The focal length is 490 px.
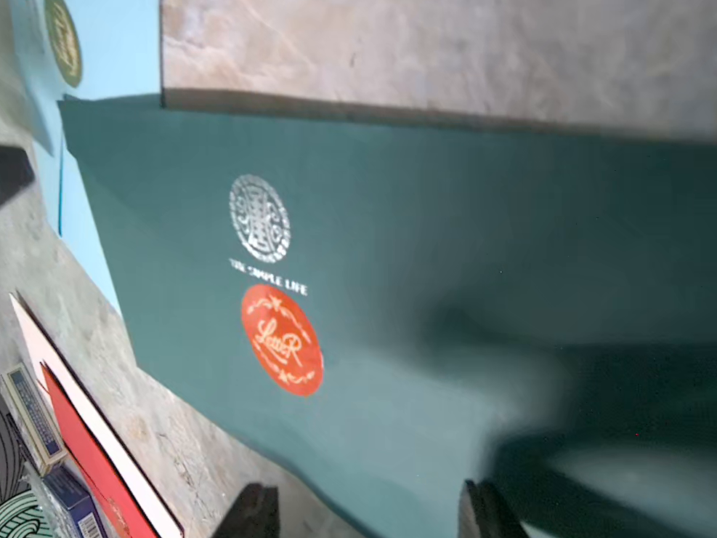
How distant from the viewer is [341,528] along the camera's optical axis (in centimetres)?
15.1

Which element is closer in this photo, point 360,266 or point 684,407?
point 684,407

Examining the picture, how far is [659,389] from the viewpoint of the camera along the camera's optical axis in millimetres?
73

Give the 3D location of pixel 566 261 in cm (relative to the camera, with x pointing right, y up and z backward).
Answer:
(3.1, 0.1, -7.4)

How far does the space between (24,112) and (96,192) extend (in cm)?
7.2

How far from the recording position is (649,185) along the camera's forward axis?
0.06 m

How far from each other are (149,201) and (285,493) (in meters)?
0.10

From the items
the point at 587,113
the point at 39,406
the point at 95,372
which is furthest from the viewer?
the point at 39,406

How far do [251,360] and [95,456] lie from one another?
0.27 m

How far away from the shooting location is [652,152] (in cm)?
6.1

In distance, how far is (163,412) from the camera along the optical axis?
227 millimetres

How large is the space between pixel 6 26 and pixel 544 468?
24.2 cm

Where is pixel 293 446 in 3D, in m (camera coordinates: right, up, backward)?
(-0.020, -0.049, -0.152)

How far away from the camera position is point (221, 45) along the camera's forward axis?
104 millimetres

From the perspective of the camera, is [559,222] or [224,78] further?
[224,78]

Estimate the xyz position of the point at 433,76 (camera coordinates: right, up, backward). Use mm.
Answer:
(12, 29, -76)

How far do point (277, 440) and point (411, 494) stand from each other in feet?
0.17

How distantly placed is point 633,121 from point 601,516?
6.4 centimetres

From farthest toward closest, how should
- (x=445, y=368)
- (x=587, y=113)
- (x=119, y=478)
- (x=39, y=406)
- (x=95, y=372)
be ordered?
1. (x=39, y=406)
2. (x=119, y=478)
3. (x=95, y=372)
4. (x=445, y=368)
5. (x=587, y=113)

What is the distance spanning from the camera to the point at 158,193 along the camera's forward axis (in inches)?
5.83

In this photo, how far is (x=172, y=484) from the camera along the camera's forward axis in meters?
0.26

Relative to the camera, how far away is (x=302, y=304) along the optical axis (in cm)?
12.1

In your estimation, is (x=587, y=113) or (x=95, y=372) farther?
(x=95, y=372)
